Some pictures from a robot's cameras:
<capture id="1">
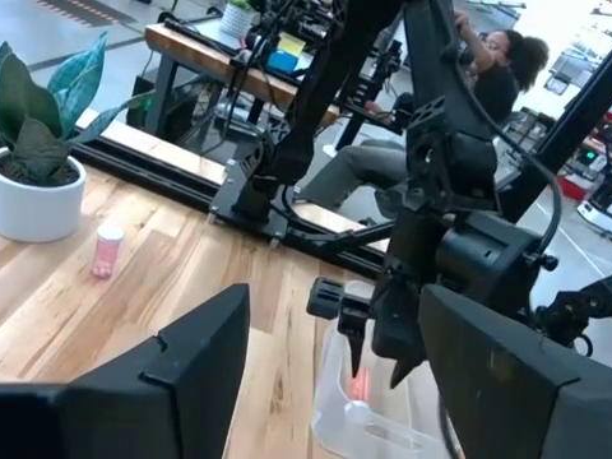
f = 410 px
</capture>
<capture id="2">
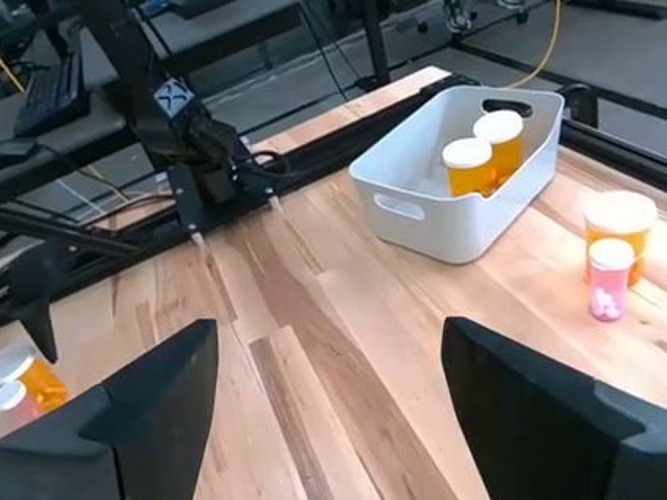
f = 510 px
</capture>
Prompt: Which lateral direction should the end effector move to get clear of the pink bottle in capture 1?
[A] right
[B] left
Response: A

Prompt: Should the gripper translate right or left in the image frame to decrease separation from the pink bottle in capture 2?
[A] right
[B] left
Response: A

